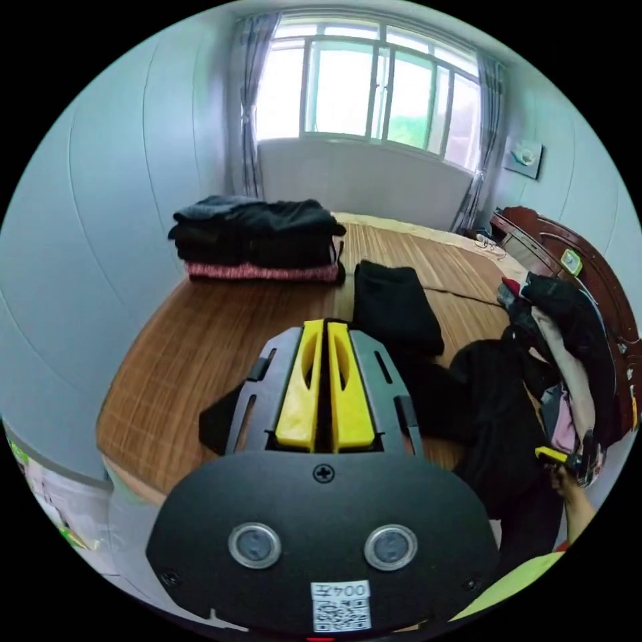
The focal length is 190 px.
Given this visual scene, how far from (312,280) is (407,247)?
0.655 metres

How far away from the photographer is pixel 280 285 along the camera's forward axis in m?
0.623

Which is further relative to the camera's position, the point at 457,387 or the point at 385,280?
the point at 385,280

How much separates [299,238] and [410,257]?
627mm

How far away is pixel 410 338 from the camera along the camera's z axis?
0.427 metres

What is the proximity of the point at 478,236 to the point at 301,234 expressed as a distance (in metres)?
1.888

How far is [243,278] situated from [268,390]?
617 mm

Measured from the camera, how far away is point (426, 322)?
1.521ft

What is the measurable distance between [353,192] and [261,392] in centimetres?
218.7

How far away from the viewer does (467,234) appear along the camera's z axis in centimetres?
160.8

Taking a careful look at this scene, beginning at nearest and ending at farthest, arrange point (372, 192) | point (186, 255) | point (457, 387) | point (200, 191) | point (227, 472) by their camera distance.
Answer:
point (227, 472), point (457, 387), point (186, 255), point (200, 191), point (372, 192)

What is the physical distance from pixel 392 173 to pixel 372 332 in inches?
78.15

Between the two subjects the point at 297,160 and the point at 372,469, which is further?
the point at 297,160

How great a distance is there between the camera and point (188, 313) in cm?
49.9

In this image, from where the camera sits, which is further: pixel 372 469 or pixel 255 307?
pixel 255 307

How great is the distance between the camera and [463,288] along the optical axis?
0.715 metres

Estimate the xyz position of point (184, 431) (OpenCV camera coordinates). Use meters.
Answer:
(-0.292, 0.220, 0.295)

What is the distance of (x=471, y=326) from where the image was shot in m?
0.555

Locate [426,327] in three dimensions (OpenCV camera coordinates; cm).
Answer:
(27.5, 0.0, 45.2)

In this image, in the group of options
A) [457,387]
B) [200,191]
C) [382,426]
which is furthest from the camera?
[200,191]

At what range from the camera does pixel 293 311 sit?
1.795 feet

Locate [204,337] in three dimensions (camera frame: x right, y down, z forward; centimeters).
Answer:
(-32.4, 2.8, 45.9)

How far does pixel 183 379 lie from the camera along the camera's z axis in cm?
37.1
